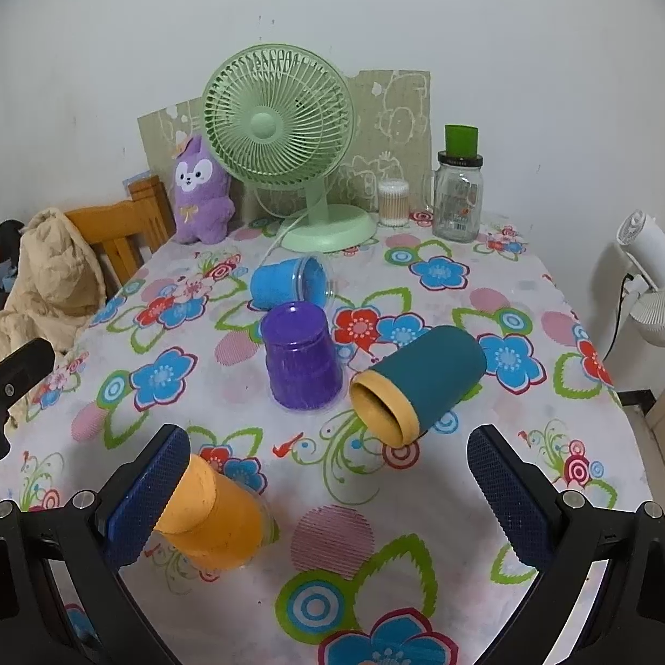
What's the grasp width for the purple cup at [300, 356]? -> I'd estimate 5.9 cm.
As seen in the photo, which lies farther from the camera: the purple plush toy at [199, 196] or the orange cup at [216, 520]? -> The purple plush toy is more distant.
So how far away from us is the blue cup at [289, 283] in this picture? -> I'd estimate 34.9 cm.
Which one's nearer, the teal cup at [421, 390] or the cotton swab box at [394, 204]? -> Closer: the teal cup
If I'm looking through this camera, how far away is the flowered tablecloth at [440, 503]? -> Its depth is about 21.0 cm.
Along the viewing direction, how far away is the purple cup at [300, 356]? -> It's about 25.2 cm away.
